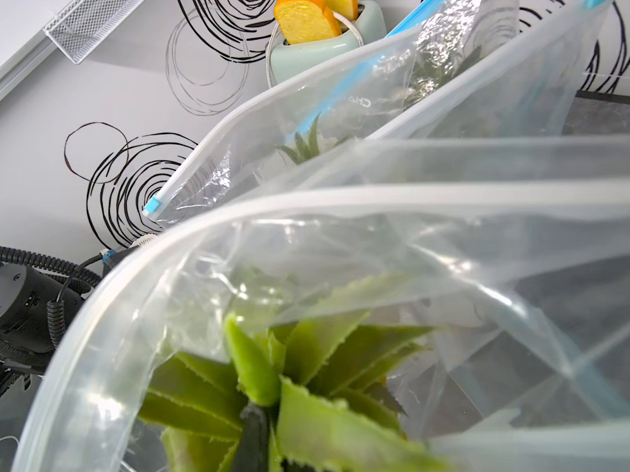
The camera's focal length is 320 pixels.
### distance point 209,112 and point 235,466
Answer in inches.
They're about 30.4 in apart.

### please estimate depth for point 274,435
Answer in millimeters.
Around 77 mm.

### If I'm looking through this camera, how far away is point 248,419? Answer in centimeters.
The depth is 8.3 cm.

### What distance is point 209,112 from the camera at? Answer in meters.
Point 209,112 sits about 0.730 m away.

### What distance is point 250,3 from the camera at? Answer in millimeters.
Around 696 mm.

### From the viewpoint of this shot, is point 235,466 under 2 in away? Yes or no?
No

